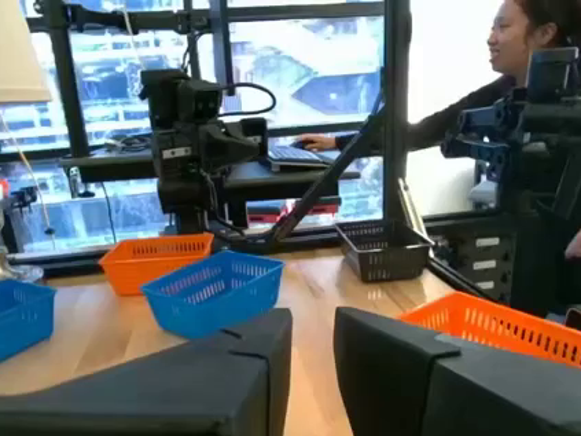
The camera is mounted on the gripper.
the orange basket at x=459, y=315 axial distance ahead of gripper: 29.4 cm
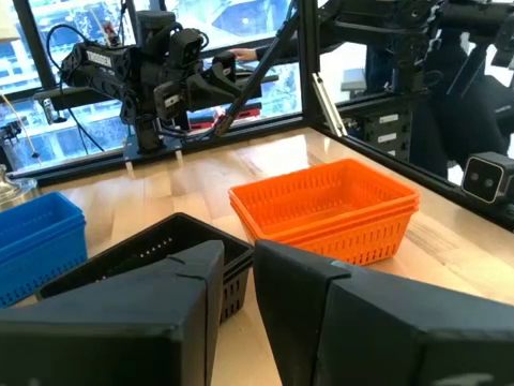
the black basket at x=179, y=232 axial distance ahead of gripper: 22.3 cm
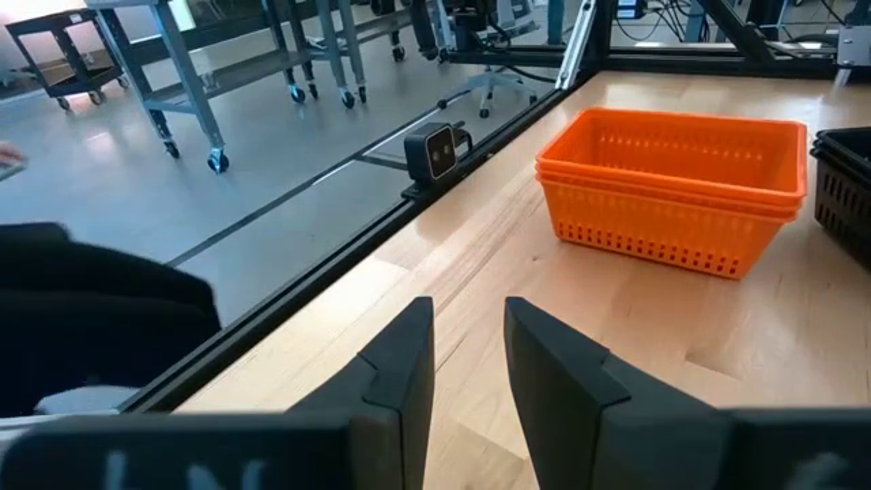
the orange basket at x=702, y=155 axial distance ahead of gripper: 24.6 cm
